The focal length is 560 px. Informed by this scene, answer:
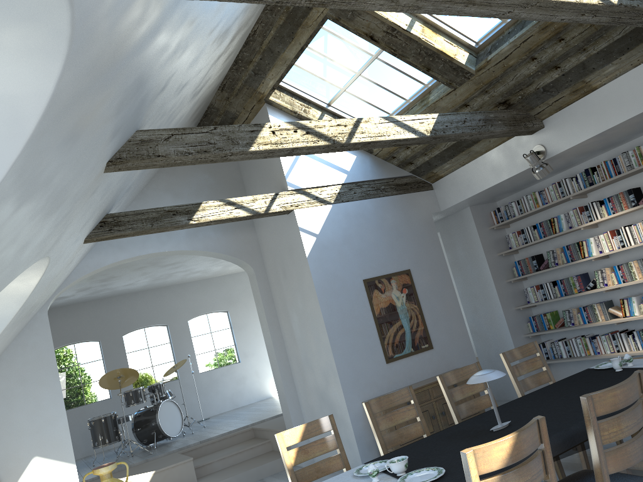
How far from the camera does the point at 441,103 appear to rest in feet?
20.3

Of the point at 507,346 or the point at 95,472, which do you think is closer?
the point at 95,472

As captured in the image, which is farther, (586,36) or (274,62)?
(274,62)

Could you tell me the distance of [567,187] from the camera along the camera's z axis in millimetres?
6973

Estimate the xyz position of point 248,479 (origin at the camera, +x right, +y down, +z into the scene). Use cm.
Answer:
(-93, 304, 711)

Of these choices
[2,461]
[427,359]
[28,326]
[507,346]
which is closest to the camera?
[2,461]

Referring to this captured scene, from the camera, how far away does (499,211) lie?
7.97 metres

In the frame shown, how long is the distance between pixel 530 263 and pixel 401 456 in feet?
17.2

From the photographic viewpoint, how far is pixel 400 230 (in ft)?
24.0

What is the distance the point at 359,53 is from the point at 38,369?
5.00m

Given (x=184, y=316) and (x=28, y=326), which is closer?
(x=28, y=326)

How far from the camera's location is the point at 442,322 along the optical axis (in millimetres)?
7209

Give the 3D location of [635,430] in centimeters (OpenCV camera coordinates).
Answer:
(148, 90, 263)

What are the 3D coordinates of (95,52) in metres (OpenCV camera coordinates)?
(-0.87, -0.72, 2.14)

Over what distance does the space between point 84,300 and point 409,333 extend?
725 cm

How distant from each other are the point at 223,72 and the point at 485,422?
4.55 metres

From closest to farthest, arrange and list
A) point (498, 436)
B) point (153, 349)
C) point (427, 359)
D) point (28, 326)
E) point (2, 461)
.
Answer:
point (498, 436) → point (2, 461) → point (28, 326) → point (427, 359) → point (153, 349)

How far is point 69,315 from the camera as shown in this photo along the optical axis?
1117 cm

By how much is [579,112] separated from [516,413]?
344cm

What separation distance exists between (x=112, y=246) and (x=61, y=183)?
12.9 feet

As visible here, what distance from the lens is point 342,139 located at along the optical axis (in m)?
4.81

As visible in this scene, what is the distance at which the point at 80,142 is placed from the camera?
2849mm

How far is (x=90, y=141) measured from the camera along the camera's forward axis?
302 centimetres
